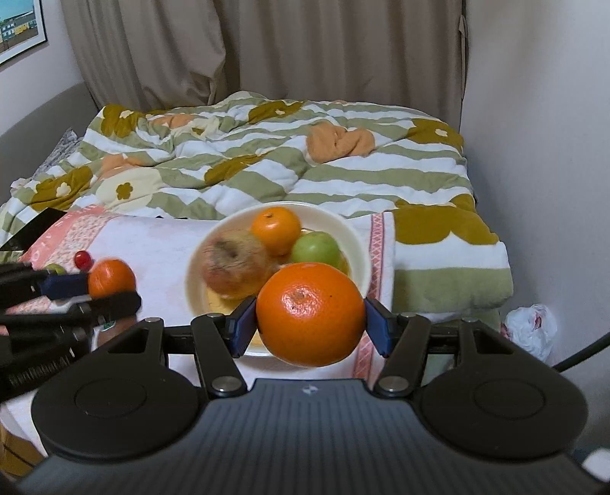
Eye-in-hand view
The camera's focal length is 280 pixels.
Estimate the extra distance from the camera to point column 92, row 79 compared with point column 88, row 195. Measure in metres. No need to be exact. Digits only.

0.37

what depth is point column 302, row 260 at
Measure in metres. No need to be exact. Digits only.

0.28

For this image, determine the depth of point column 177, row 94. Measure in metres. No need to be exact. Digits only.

1.26

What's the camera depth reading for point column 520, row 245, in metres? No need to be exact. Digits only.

0.64

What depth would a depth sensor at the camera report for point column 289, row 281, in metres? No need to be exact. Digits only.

0.12

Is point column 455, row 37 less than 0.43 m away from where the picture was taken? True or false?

false

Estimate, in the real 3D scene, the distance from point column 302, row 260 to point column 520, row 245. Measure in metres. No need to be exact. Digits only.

0.70

